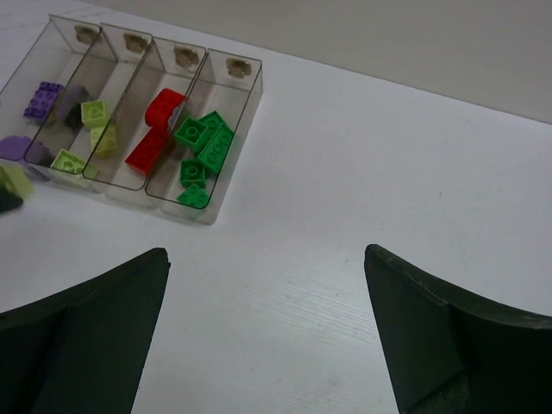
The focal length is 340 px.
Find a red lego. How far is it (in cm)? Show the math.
Location: (167, 101)
Endpoints: (152, 128), (172, 90)
Size in the image = √((172 - 152)² + (128 - 90)²) = 43 px
Actual size ≈ 5.9 cm
Distance = focal length × actual size / size in the image = 340 × 5.9 / 43 = 46.7 cm
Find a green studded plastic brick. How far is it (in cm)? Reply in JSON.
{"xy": [211, 157], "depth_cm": 44.3}
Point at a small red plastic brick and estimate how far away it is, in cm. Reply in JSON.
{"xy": [142, 159], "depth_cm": 44.5}
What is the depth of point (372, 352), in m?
0.388
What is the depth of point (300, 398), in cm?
36.9
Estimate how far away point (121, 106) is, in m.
0.437
